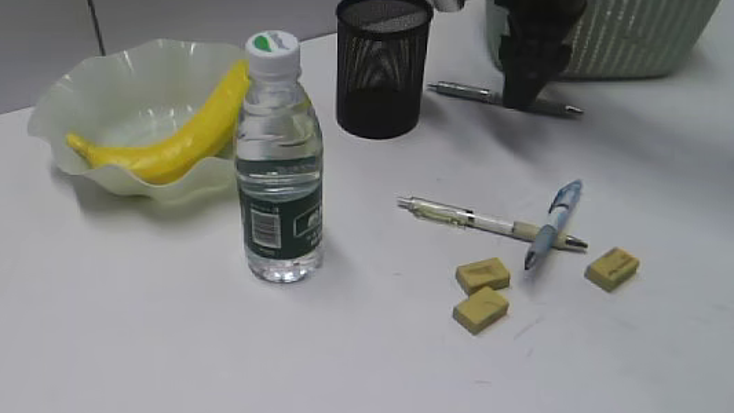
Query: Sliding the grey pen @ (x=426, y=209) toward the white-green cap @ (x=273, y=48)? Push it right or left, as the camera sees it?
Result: left
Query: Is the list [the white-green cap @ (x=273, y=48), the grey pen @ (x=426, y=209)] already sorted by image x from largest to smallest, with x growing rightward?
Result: no
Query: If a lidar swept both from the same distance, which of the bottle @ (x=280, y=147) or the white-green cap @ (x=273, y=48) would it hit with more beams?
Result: the bottle
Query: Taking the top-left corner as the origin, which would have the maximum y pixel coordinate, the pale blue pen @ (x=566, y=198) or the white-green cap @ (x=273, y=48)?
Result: the pale blue pen
